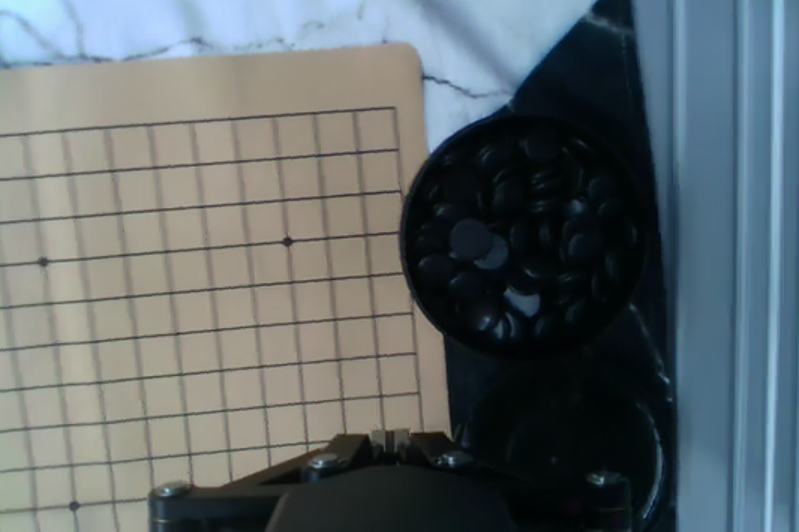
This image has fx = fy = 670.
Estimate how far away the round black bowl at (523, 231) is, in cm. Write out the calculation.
Physical size ≈ 12.7 cm
Opposite edges: (399, 236), (643, 236)
Size in the image = 643 − 399 = 244 px
Distance = focal length × physical size ÷ size in the image = 670 × 12.7 ÷ 244 = 34.9 cm
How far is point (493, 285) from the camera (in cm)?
35.6
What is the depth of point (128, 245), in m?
0.38
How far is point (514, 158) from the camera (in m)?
0.35
